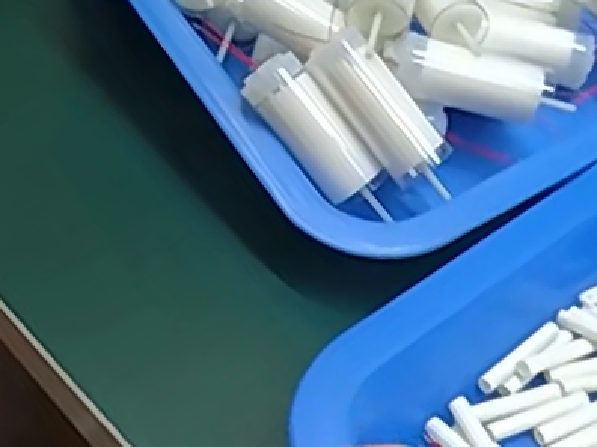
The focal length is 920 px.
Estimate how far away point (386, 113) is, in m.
0.280
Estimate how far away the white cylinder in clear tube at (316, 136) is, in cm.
29.1
